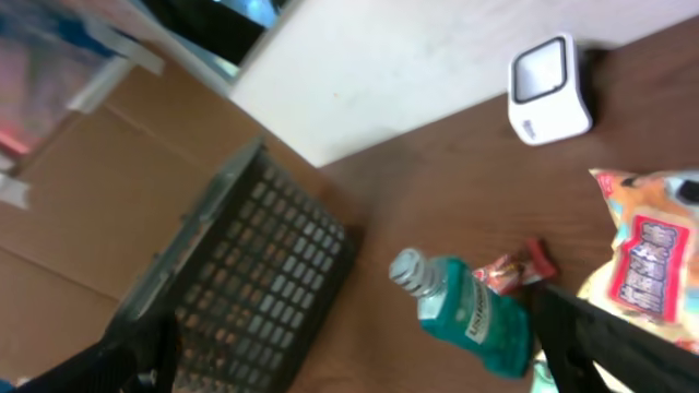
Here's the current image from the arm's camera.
1. Quick one: is the bottle at 474,318 leftward of the tool tip? True or false?
False.
2. Need depth of the snack bag at 651,200 from the camera. Roughly is fine.
The snack bag at 651,200 sits about 28cm away.
3. Determine if the end effector, advanced 30cm along its pointing direction, would still be short of the bottle at 474,318. True or false?
False.
